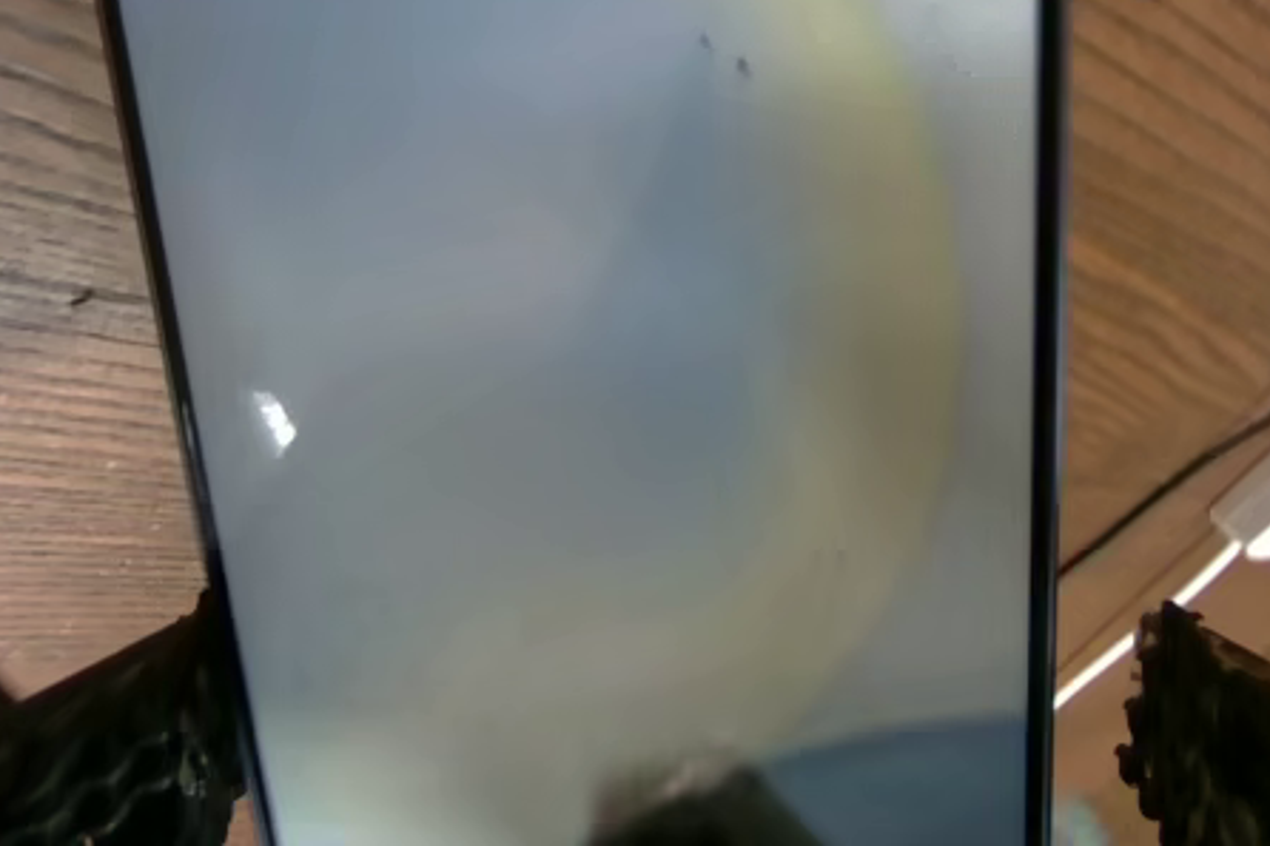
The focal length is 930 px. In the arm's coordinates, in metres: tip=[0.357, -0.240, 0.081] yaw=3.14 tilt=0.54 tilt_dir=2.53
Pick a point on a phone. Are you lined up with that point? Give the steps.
Phone: pixel (590, 86)
Where the gripper would land: (467, 203)
Error right in the image ~ 0.001 m
Error up in the image ~ 0.055 m
Image right, in the arm's axes = (cos(yaw), sin(yaw)) = (cos(3.14), sin(3.14)) = (-1.000, 0.002)
Image up, in the arm's axes = (-sin(yaw), cos(yaw)) = (-0.002, -1.000)
Move = error right * image right + error up * image up = 0.001 * (-1.000, 0.002) + 0.055 * (-0.002, -1.000) = (-0.001, -0.055) m
Goal = tip + move = (0.357, -0.240) + (-0.001, -0.055) = (0.356, -0.295) m
Length of the move = sqrt((-0.001)**2 + (-0.055)**2) = 0.055 m
Lined up (within 0.02 m)? 0.055 >= 0.02, so no
